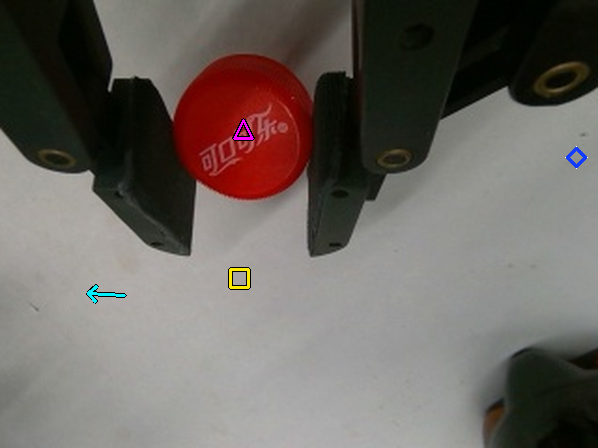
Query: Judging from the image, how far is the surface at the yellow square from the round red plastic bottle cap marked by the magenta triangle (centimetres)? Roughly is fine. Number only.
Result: 6
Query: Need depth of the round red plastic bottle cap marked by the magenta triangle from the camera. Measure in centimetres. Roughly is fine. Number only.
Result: 9
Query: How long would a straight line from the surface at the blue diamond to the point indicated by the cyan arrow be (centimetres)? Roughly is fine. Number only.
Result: 16
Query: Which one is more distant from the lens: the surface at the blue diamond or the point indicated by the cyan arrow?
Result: point indicated by the cyan arrow
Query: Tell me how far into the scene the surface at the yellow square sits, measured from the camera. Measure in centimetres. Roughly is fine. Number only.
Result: 14
